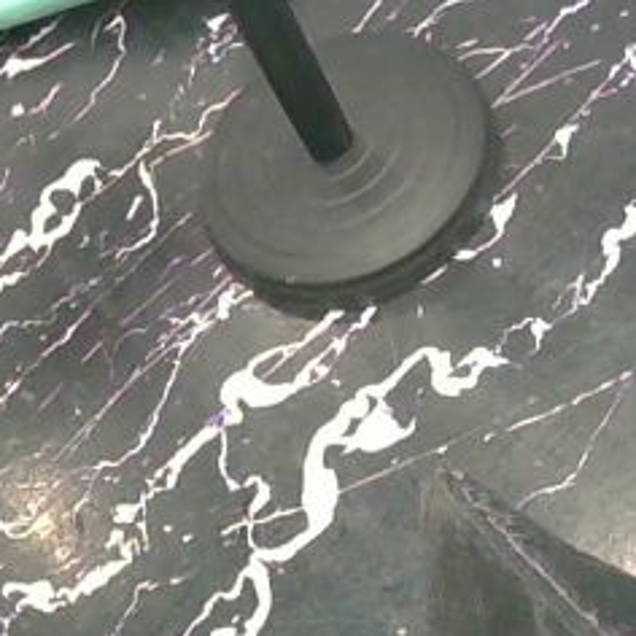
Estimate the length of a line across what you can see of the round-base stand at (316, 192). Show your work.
True size ~ 10.5 cm
Edge pixels: (216, 249), (484, 99)
Apparent size = sqrt((484 - 216)**2 + (249 - 99)**2) = 307 px
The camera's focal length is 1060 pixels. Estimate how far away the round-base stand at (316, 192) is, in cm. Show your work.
Depth = focal length * true size / apparent size = 1060 * 10.5 / 307 = 36.3 cm
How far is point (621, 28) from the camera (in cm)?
36.5
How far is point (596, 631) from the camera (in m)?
0.087
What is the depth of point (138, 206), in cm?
42.1
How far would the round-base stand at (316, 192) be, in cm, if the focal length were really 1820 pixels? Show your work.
Depth = focal length * true size / apparent size = 1820 * 10.5 / 307 = 62.2 cm
